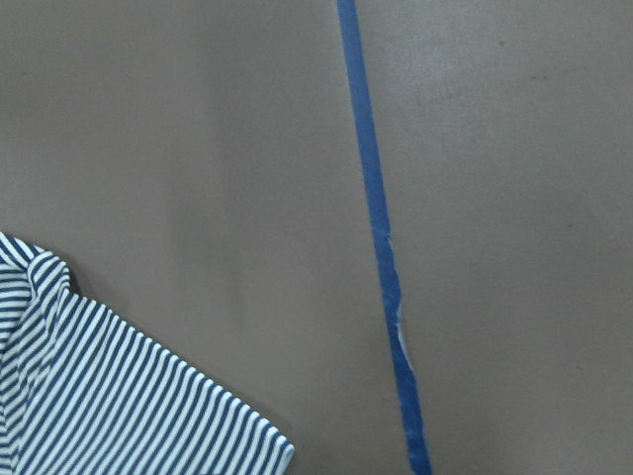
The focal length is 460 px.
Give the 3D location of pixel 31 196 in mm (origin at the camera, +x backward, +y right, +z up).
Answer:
(-293, -184, 25)

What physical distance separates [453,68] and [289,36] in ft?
0.31

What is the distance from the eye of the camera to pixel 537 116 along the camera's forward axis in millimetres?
232

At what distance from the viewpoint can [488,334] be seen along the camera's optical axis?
8.87 inches

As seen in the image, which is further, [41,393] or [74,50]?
[74,50]

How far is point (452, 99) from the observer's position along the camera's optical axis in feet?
0.79

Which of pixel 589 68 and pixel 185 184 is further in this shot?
pixel 185 184

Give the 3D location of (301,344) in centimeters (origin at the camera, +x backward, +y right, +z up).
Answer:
(-24.5, -0.9, -5.8)

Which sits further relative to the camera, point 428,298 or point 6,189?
point 6,189

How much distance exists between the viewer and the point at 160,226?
271 mm

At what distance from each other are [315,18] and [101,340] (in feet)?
0.73

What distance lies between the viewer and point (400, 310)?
235mm

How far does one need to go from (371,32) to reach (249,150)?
9.5cm

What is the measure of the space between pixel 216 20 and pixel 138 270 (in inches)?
6.21

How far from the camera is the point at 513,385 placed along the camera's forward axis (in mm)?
220

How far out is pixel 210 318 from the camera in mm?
257

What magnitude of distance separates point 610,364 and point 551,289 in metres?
0.04

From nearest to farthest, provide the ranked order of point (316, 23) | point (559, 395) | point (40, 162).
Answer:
point (559, 395), point (316, 23), point (40, 162)

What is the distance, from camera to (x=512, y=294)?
0.737 feet

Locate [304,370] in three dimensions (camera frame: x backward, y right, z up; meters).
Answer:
(-0.243, -0.007, -0.071)

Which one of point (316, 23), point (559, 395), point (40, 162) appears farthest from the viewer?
point (40, 162)

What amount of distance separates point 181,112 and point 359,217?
12.6cm

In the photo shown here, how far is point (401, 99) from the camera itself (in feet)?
0.81
